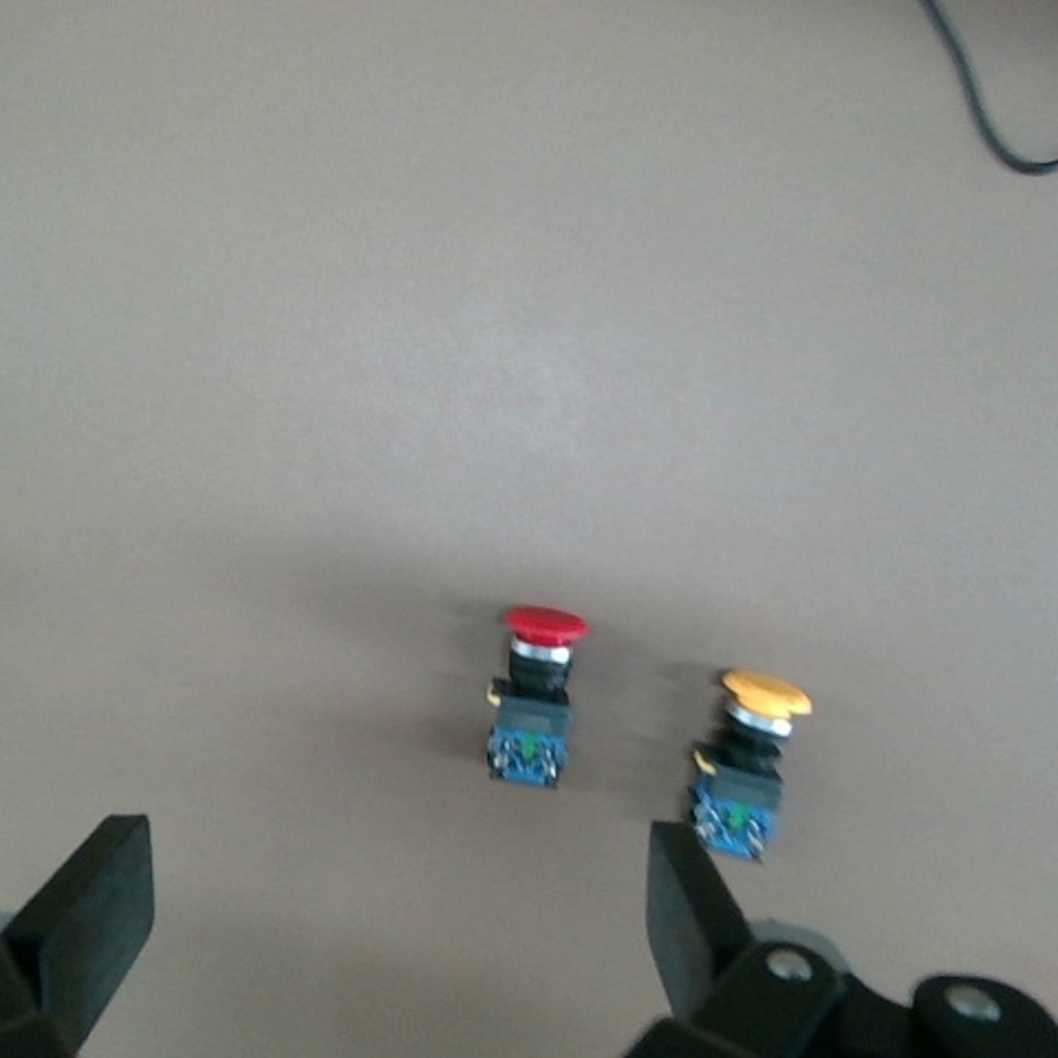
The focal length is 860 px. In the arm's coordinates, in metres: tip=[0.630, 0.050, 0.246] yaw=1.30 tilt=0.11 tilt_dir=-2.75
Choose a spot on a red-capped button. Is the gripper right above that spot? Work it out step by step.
Red-capped button: pixel (538, 627)
Spot straight below the gripper: (474, 641)
Gap right in the picture ≈ 0.031 m
Gap up in the picture ≈ 0.012 m
Picture right, in the arm's axes = (cos(yaw), sin(yaw)) = (cos(1.30), sin(1.30)) = (0.267, 0.964)
Picture up, in the arm's axes = (-sin(yaw), cos(yaw)) = (-0.964, 0.267)
Move = gap right × picture right + gap up × picture up = 0.031 × (0.267, 0.964) + 0.012 × (-0.964, 0.267) = (-0.003, 0.033) m
Goal = tip + move = (0.630, 0.050) + (-0.003, 0.033) = (0.627, 0.083) m
Distance to move = √((-0.003)² + 0.033²) = 0.033 m
Lined up (within 0.02 m)? 0.033 ≥ 0.02, so no
